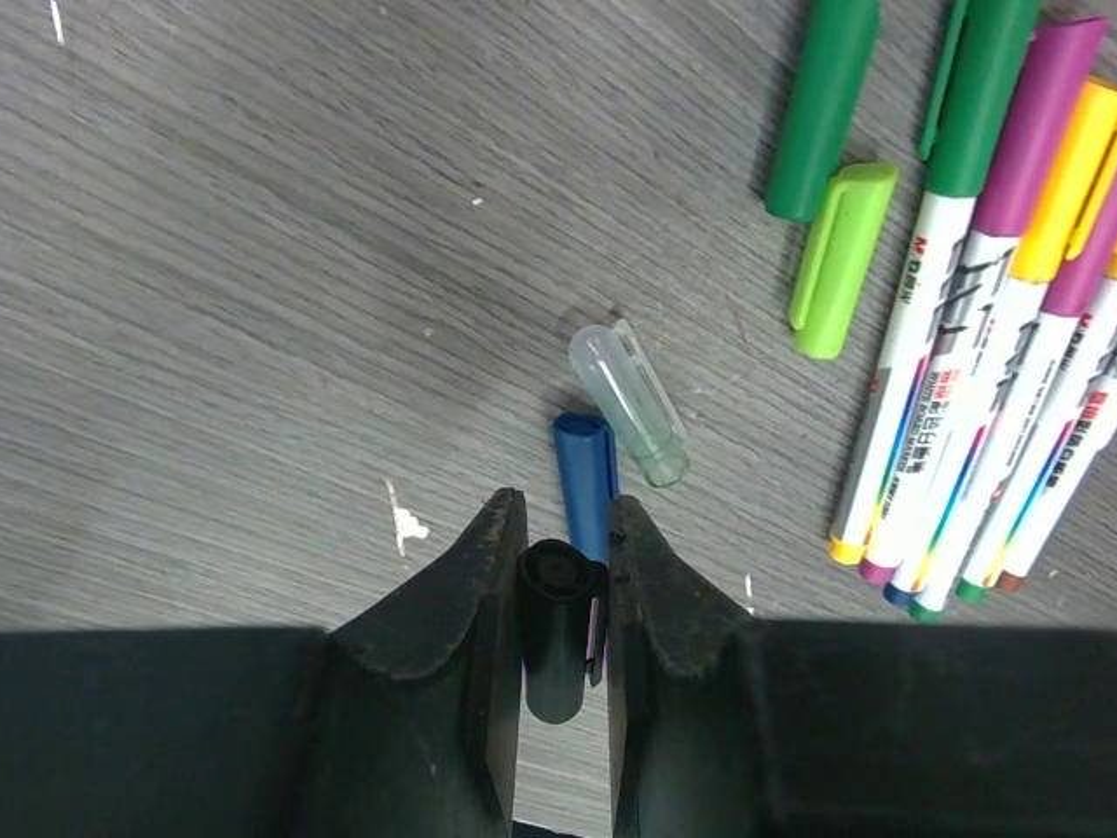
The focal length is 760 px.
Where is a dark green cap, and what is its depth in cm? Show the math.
Position in the image: (976, 65)
Edge pixels: (935, 82), (1007, 103)
Apparent size = √((1007 − 935)² + (103 − 82)²) = 75 px
Physical size ≈ 1.4 cm
Distance = focal length × physical size ÷ apparent size = 760 × 1.4 ÷ 75 = 14.2 cm
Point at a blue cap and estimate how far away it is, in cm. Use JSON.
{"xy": [580, 432], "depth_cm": 17.2}
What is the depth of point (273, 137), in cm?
13.9
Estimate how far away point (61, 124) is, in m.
0.133
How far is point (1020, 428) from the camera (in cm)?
18.7
